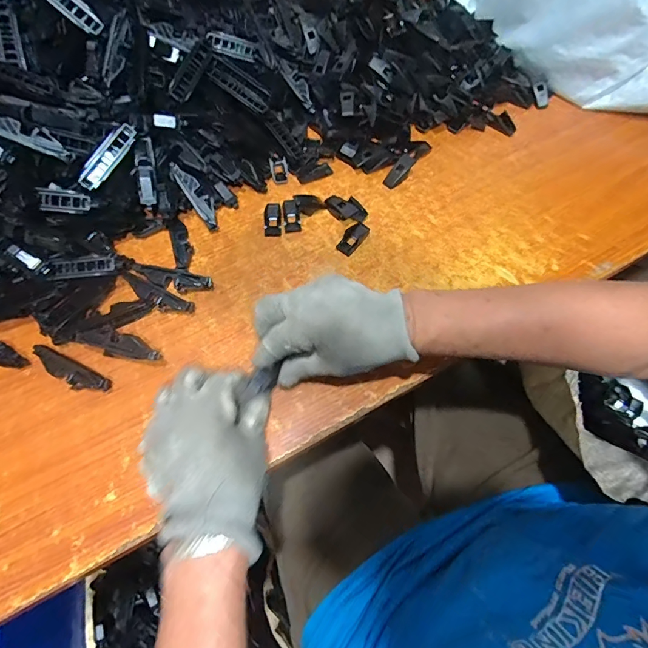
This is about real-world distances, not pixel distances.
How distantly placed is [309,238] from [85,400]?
0.879 ft

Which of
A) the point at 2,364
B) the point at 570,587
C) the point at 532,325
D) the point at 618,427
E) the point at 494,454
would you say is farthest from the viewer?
the point at 618,427

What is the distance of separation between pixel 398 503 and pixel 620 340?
0.292m

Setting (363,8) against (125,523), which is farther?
(363,8)

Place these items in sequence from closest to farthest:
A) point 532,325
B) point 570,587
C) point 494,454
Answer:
point 570,587
point 532,325
point 494,454

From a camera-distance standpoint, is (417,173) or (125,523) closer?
(125,523)

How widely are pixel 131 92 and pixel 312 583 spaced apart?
526mm

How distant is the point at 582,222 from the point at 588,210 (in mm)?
23

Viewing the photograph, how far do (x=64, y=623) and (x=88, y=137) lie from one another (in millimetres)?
768

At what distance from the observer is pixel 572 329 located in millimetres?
291

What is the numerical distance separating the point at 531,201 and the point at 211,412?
41.7cm

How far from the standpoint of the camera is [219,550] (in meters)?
0.255

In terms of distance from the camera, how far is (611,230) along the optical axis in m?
0.450

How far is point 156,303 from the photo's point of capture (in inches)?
15.39

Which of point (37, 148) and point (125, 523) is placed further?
point (37, 148)

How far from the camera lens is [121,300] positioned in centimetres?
39.7

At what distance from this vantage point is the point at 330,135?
0.474m

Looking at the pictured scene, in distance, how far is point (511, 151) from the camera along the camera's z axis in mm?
493

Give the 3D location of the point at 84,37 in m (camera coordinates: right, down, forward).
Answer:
(-0.231, -0.277, 0.386)

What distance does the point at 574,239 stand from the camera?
0.441m

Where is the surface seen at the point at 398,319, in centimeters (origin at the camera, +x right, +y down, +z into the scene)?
(5.8, -0.4, 31.0)

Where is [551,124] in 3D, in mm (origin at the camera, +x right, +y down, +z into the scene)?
(295, -260, 519)

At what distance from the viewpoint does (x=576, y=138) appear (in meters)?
0.516
